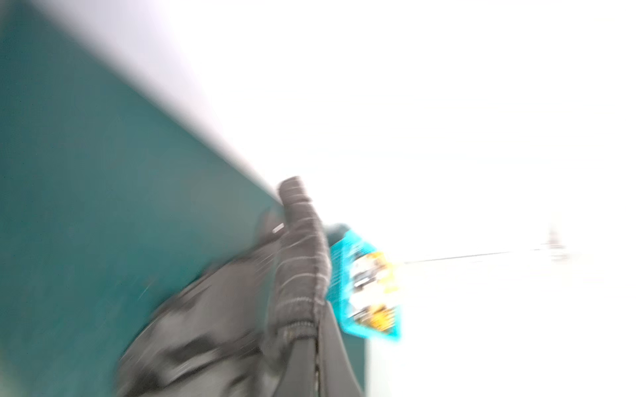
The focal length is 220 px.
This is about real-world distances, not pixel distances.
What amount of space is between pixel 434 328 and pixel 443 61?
0.724 metres

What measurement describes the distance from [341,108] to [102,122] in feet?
1.404

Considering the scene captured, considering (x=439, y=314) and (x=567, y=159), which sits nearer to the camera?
(x=567, y=159)

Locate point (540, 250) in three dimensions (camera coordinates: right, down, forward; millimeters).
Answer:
(677, 159, 664)

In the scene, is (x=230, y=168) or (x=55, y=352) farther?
(x=230, y=168)

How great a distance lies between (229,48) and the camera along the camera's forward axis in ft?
1.154

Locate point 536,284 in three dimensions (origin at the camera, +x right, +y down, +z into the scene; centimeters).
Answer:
(63.4, 24.3, 63.5)

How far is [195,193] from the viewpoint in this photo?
0.484m

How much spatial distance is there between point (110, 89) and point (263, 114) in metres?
0.287

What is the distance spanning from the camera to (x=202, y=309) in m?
0.353

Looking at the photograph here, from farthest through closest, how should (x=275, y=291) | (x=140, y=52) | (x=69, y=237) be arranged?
(x=140, y=52)
(x=69, y=237)
(x=275, y=291)

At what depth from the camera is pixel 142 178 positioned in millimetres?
416

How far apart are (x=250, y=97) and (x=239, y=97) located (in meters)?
0.023

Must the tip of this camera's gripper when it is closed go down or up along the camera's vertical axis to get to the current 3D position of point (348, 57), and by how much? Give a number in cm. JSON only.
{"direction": "up", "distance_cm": 24.9}

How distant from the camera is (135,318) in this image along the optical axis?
0.352m

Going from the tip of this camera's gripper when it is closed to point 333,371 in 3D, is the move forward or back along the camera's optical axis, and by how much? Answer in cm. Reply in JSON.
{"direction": "back", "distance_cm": 3.0}

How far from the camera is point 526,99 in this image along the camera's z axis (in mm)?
360

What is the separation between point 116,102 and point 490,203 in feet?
2.785

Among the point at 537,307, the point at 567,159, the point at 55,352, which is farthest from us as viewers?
the point at 537,307

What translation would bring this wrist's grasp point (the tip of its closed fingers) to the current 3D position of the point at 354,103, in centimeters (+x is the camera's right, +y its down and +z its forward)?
(7.2, -20.3, 30.6)

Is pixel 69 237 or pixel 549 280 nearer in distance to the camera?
pixel 69 237

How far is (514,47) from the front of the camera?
30.9cm

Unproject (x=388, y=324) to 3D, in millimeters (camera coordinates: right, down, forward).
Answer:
(245, 408, 739)

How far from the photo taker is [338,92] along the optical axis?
1.274 ft

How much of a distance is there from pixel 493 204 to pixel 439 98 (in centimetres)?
34.2

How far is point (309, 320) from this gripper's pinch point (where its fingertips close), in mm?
13

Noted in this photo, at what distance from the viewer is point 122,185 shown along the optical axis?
390 mm
